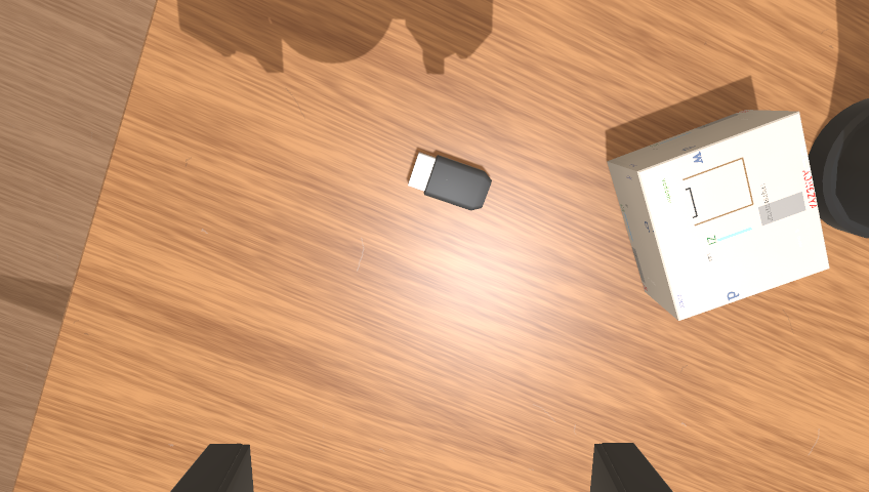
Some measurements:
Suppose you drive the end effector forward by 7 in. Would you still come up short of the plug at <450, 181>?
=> yes
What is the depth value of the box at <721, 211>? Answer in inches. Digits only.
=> 12.2
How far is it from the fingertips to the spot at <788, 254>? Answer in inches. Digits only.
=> 11.5
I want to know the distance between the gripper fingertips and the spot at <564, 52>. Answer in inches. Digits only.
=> 11.3
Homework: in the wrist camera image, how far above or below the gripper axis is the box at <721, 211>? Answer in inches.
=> 0.7 up
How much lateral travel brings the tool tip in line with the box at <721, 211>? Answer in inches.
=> 6.6 to the right
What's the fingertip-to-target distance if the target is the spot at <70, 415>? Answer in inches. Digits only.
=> 15.1
